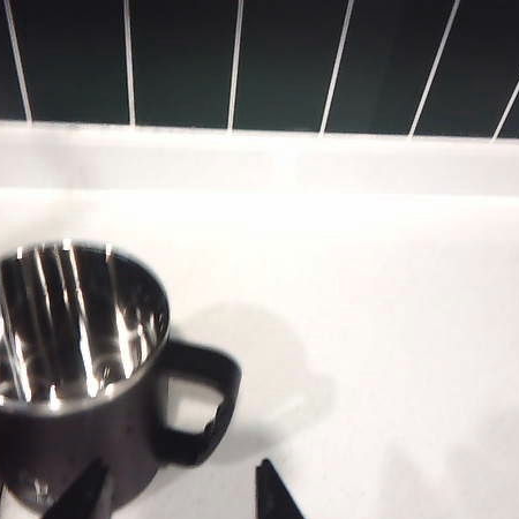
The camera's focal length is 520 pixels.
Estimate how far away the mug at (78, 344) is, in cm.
24.8
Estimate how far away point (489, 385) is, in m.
0.335
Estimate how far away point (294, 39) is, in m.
0.379
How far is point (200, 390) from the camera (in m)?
0.312
